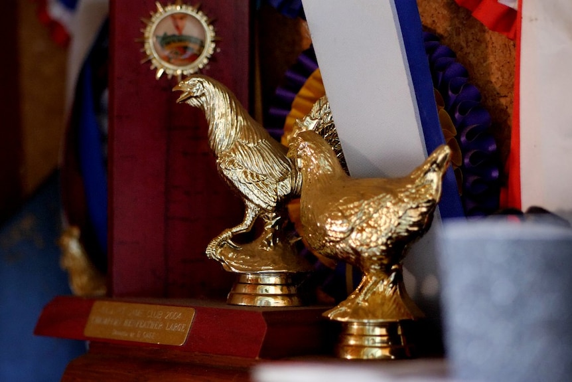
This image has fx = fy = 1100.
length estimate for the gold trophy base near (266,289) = 3.9 centimetres
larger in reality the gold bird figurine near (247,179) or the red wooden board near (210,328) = The red wooden board
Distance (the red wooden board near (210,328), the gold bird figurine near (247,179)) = 9.0 centimetres
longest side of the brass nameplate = 6.1 centimetres
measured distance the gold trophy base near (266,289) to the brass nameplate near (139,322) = 7.9 centimetres
